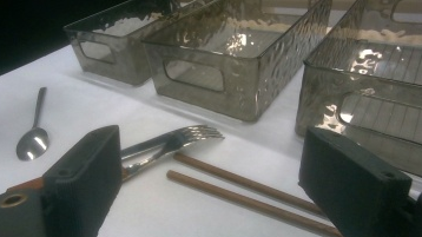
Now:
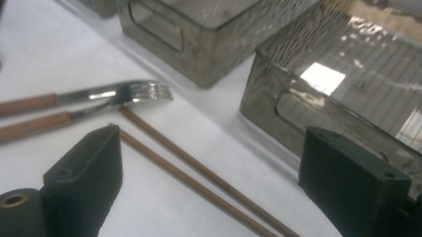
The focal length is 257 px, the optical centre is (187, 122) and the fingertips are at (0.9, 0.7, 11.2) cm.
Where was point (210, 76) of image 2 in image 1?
[255, 109]
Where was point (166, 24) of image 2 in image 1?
[205, 70]
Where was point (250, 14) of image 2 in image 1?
[280, 44]
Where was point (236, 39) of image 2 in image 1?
[272, 70]
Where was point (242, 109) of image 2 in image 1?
[298, 129]
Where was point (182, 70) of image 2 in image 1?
[224, 111]
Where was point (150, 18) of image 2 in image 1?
[186, 71]
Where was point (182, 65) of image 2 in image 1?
[224, 105]
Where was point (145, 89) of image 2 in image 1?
[191, 133]
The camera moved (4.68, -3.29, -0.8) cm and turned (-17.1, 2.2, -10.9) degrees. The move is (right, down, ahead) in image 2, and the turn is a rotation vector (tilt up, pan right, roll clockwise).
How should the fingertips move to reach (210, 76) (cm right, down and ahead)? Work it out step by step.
In image 1: (255, 109)
Lens distortion: small
With the camera's turn undone = (255, 109) rotated by (17.1, -2.2, 10.9) degrees = (257, 43)
Shift in x = 257 - 210 = 47 px
Pixels from centre = 257 - 187 = 70 px
Depth = (focal length * move right - pixels from centre * move ahead) / shift = (257 * 4.68 - 70 * (-0.8)) / 47 = (1202.76 - (-56)) / 47 = 1258.76 / 47 = 26.8 cm
Right of the camera = (x - centre x) * depth / focal length = (210 - 187) * 26.8 / 257 = 2.4 cm
Down from the camera = (y - centre y) * depth / focal length = (76 - 122) * 26.8 / 257 = -4.8 cm
From the fingertips = (right, down, depth) - fingertips = (2.4, -4.8, 26.8) - (0.9, 0.7, 11.2) = (1.5, -5.5, 15.6) cm
Is that point where the fingertips would close? no
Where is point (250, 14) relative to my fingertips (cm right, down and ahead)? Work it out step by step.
In image 1: (280, 44)
Lens distortion: small
With the camera's turn undone = (280, 44) rotated by (17.1, -2.2, 10.9) degrees = (303, -27)
Shift in x = 303 - 250 = 53 px
Pixels from centre = 303 - 187 = 116 px
Depth = (focal length * move right - pixels from centre * move ahead) / shift = (257 * 4.68 - 116 * (-0.8)) / 53 = (1202.76 - (-92.8)) / 53 = 1295.56 / 53 = 24.4 cm
Right of the camera = (x - centre x) * depth / focal length = (250 - 187) * 24.4 / 257 = 6.0 cm
Down from the camera = (y - centre y) * depth / focal length = (14 - 122) * 24.4 / 257 = -10.3 cm
From the fingertips = (right, down, depth) - fingertips = (6.0, -10.3, 24.4) - (0.9, 0.7, 11.2) = (5.1, -11.0, 13.2) cm
Is that point where the fingertips would close? no
